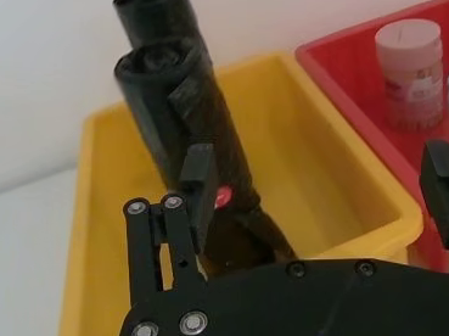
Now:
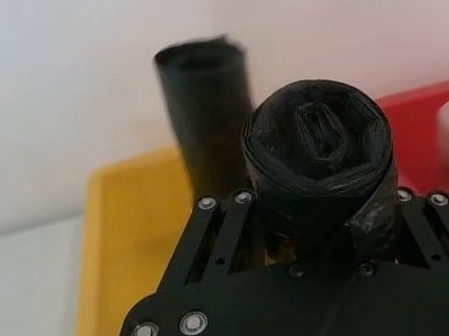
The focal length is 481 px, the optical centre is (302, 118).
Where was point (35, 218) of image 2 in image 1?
[46, 170]
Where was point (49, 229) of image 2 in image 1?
[59, 178]
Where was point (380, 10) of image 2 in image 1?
out of view
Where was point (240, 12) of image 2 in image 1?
out of view
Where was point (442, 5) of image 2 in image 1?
out of view
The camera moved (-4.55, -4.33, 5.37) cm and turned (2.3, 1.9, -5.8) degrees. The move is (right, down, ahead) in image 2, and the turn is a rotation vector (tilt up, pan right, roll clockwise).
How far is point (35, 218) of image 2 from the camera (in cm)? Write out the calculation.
Same point in image 1: (46, 170)
Lens distortion: small
Without the rotation = (46, 170) rotated by (-2.3, -1.9, 5.8) degrees = (19, 163)
Parallax in y = 163 − 218 = -55 px
Pixels from centre = 163 − 118 = 45 px
Depth = (focal length × move down − pixels from centre × move ahead) ÷ parallax = (481 × (-4.33) − 45 × 5.37) ÷ (-55) = (-2082.73 − 241.65) ÷ (-55) = -2324.38 ÷ (-55) = 42.3 cm
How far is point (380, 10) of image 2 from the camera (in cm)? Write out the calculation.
Same point in image 1: out of view, so can't triangulate
Depth by eye ≈ 40.3 cm
